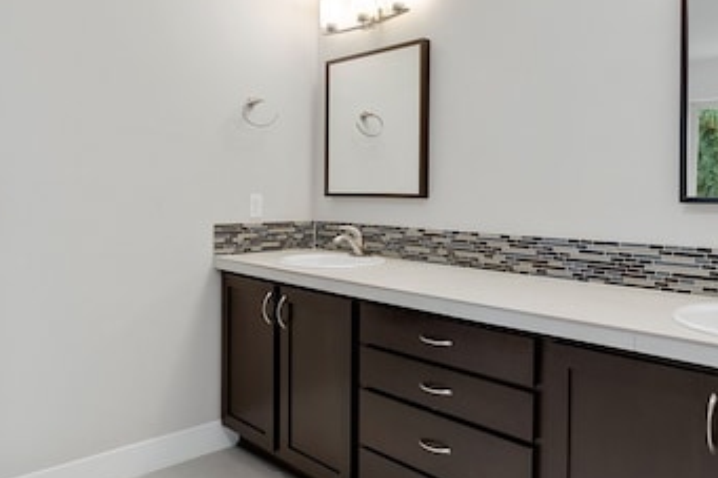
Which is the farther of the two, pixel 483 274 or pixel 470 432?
pixel 483 274

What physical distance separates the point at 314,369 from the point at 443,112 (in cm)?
122

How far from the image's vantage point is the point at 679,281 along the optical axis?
1976mm

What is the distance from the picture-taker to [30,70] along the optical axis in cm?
254

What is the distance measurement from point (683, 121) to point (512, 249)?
83 cm

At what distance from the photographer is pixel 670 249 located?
2.00m

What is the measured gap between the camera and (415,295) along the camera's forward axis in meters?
2.05

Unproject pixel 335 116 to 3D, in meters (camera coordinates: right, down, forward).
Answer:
(-0.11, -0.64, 3.27)

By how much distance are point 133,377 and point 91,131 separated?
1.08 m

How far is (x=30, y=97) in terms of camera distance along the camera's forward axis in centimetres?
255

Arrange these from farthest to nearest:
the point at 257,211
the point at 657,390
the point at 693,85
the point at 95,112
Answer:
the point at 257,211, the point at 95,112, the point at 693,85, the point at 657,390

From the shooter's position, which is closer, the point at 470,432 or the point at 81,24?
the point at 470,432

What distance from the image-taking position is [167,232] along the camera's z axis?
2952mm

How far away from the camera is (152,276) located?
2.93 meters

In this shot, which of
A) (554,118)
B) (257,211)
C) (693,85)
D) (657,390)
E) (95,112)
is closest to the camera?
(657,390)

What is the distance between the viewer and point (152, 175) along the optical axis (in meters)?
2.89

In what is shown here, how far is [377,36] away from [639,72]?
1380mm

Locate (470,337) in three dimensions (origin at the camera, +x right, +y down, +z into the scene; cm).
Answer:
(34, 30, 191)

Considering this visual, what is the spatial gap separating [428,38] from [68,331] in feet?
6.44

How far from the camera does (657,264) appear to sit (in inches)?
79.9

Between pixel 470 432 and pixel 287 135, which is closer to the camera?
pixel 470 432

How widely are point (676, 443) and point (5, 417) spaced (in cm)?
239

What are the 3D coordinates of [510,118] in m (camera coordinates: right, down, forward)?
(0.62, -0.49, 2.47)
